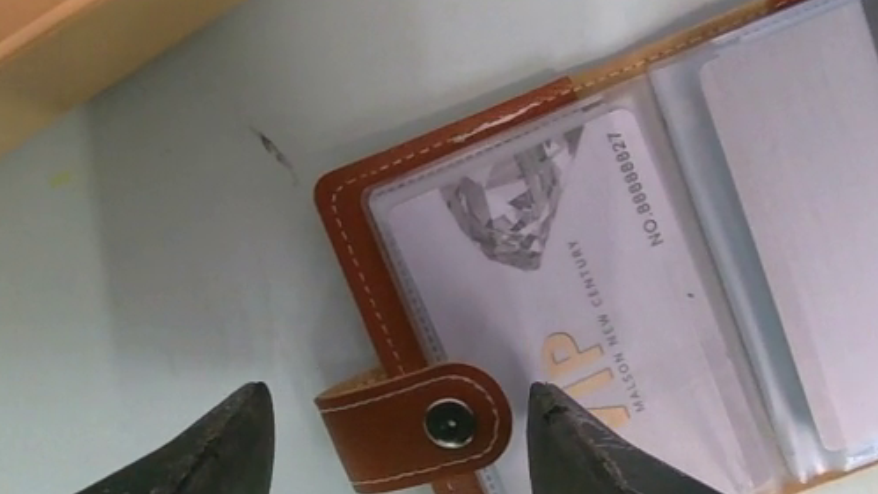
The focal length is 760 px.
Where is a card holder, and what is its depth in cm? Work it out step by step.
Position in the image: (794, 187)
Edge pixels: (621, 57), (799, 487)
Span in the image = √((799 - 621)² + (487 - 57)²) = 465 px
True span ≈ 10.3 cm
Depth = focal length × true span / span in the image = 760 × 10.3 / 465 = 16.8 cm
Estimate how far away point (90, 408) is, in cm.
15.8
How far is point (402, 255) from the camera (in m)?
0.16
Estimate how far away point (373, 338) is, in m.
0.15
